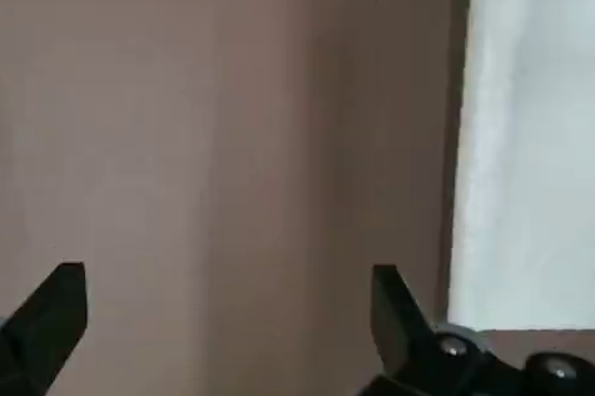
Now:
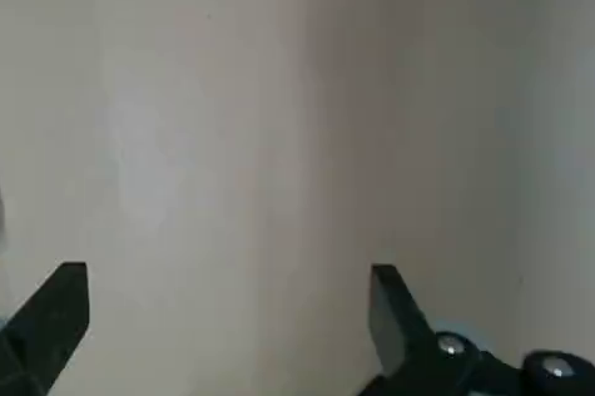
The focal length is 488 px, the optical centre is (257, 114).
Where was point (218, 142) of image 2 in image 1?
[129, 164]
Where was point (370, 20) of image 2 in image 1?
[284, 39]
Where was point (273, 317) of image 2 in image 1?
[191, 343]
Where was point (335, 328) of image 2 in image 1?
[254, 354]
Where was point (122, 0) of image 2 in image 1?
[24, 17]
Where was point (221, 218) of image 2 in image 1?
[134, 242]
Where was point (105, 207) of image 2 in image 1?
[13, 231]
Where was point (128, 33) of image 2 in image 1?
[32, 51]
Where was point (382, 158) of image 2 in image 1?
[300, 181]
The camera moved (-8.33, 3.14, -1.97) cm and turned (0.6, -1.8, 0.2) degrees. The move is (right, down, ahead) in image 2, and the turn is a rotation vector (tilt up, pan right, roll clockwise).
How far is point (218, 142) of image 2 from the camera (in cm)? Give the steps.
In image 1: (129, 164)
Lens distortion: small
Corrected for the turn = (129, 164) rotated by (-0.6, 1.8, -0.2) degrees = (145, 169)
Parallax in x = 145 − 218 = -73 px
Pixels from centre = 145 − 257 = -112 px
Depth = (focal length × move right − pixels from centre × move ahead) ÷ parallax = (488 × (-8.33) − (-112) × (-1.97)) ÷ (-73) = (-4065.04 − 220.64) ÷ (-73) = -4285.68 ÷ (-73) = 58.7 cm
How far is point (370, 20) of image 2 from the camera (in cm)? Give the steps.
In image 1: (284, 39)
Lens distortion: small
Corrected for the turn = (284, 39) rotated by (-0.6, 1.8, -0.2) degrees = (299, 44)
Parallax in x = 299 − 370 = -71 px
Pixels from centre = 299 − 257 = 42 px
Depth = (focal length × move right − pixels from centre × move ahead) ÷ parallax = (488 × (-8.33) − 42 × (-1.97)) ÷ (-71) = (-4065.04 − (-82.74)) ÷ (-71) = -3982.3 ÷ (-71) = 56.1 cm
